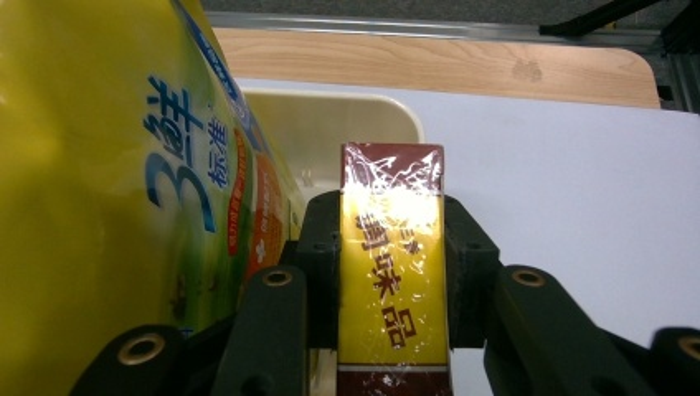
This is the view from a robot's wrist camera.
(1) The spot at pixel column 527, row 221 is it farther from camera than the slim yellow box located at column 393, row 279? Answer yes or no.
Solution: yes
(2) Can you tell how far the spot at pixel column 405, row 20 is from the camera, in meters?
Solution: 1.086 m
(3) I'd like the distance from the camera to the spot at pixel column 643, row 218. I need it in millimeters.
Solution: 234 mm
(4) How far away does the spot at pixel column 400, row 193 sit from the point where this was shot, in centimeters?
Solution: 8.9 cm
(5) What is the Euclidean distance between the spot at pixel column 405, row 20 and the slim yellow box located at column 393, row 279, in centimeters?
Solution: 115.7 cm
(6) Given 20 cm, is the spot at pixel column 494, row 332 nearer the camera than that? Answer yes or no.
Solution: yes
